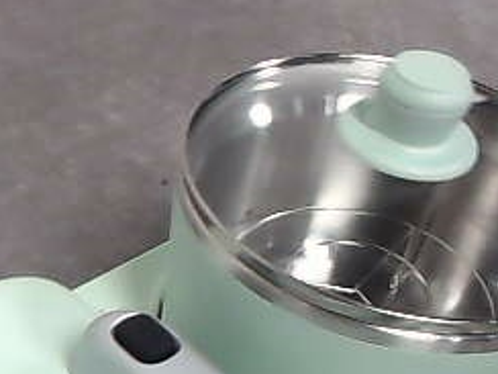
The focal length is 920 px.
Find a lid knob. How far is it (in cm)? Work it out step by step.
Position in the image: (407, 129)
Edge pixels: (379, 81), (472, 164)
Size in the image = √((472 - 379)² + (164 - 81)²) = 125 px
Real size ≈ 4.4 cm
Distance from the camera = focal length × real size / size in the image = 920 × 4.4 / 125 = 32.4 cm
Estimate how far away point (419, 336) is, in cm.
28.7
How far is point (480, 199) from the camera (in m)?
0.388
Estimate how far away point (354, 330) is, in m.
0.291
